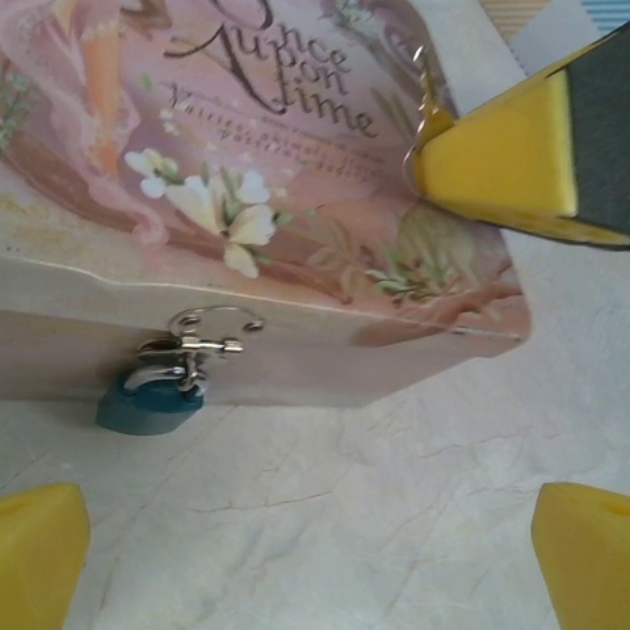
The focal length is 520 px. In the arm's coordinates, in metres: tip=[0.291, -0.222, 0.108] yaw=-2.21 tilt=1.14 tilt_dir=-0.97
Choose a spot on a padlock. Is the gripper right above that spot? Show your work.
Padlock: pixel (151, 402)
Going straight down, the gripper lands at: (138, 569)
Error right in the image ≈ -0.018 m (as if seen from straight overhead; perspective puts the point's pixel right of the landing spot)
Error up in the image ≈ 0.035 m
Image right, in the arm's axes = (cos(yaw), sin(yaw)) = (cos(-2.21), sin(-2.21)) = (-0.597, -0.803)
Image up, in the arm's axes = (-sin(yaw), cos(yaw)) = (0.803, -0.597)
Move = error right × image right + error up × image up = -0.018 × (-0.597, -0.803) + 0.035 × (0.803, -0.597) = (0.039, -0.006) m
Target = tip + move = (0.291, -0.222) + (0.039, -0.006) = (0.330, -0.228) m
Length of the move = √(0.039² + (-0.006)²) = 0.039 m
Lined up (within 0.02 m)? 0.039 ≥ 0.02, so no
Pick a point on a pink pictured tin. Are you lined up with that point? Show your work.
Pink pictured tin: pixel (222, 158)
Going straight down, the gripper lands at: (138, 569)
Error right in the image ≈ -0.025 m (as if seen from straight overhead; perspective puts the point's pixel right of the landing spot)
Error up in the image ≈ 0.080 m
Image right, in the arm's axes = (cos(yaw), sin(yaw)) = (cos(-2.21), sin(-2.21)) = (-0.597, -0.803)
Image up, in the arm's axes = (-sin(yaw), cos(yaw)) = (0.803, -0.597)
Move = error right × image right + error up × image up = -0.025 × (-0.597, -0.803) + 0.080 × (0.803, -0.597) = (0.079, -0.028) m
Target = tip + move = (0.291, -0.222) + (0.079, -0.028) = (0.370, -0.250) m
Length of the move = √(0.079² + (-0.028)²) = 0.084 m
Lined up (within 0.02 m)? 0.084 ≥ 0.02, so no
